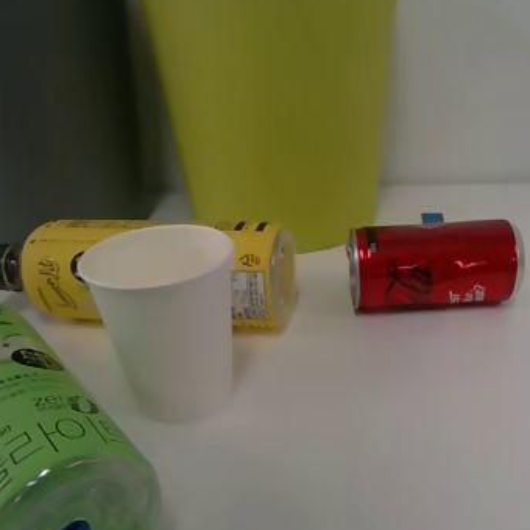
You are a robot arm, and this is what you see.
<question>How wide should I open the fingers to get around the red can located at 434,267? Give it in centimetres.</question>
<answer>About 5.5 centimetres across.</answer>
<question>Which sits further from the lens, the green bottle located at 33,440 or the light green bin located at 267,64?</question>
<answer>The light green bin is farther.</answer>
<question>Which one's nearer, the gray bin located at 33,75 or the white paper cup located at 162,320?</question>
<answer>Should be the white paper cup.</answer>
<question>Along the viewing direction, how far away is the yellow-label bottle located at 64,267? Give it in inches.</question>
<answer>About 14.5 inches.</answer>
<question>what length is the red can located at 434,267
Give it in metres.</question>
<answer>It measures roughly 0.106 metres.</answer>
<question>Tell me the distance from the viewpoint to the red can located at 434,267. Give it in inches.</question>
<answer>14.6 inches or so.</answer>
